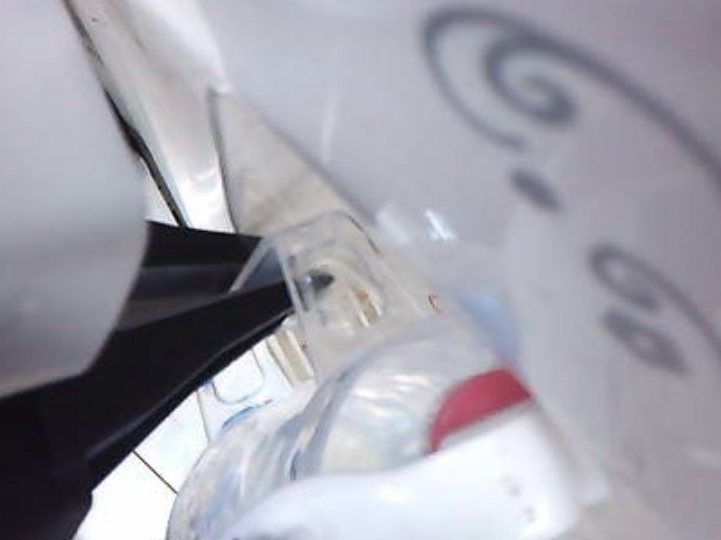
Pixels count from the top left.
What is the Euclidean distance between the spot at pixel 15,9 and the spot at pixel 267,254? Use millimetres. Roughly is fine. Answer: Close to 110 mm.
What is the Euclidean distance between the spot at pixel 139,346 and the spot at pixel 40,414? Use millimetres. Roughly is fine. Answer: Close to 23 mm.
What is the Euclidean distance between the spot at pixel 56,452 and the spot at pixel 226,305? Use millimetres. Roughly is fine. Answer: Close to 47 mm.
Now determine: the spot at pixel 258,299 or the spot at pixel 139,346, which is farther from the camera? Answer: The spot at pixel 258,299 is deeper.
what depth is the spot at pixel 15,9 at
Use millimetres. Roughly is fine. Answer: Roughly 70 mm.
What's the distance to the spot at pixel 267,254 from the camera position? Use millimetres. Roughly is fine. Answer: It's about 178 mm away.
